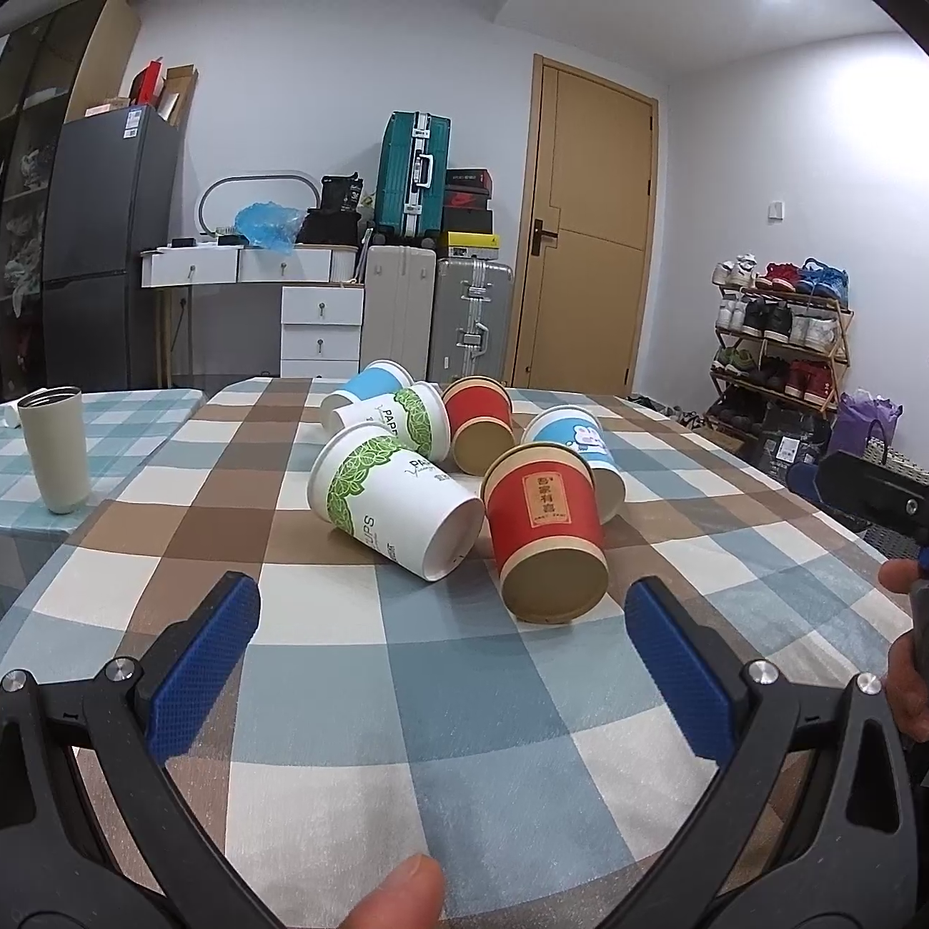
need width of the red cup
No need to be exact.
6 centimeters
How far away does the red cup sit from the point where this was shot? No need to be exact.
21 centimeters
